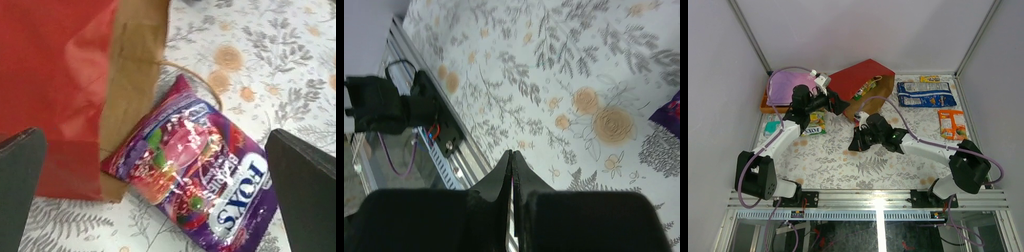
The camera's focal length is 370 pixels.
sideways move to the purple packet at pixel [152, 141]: left 0.007 m
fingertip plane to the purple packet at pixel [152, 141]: 0.114 m
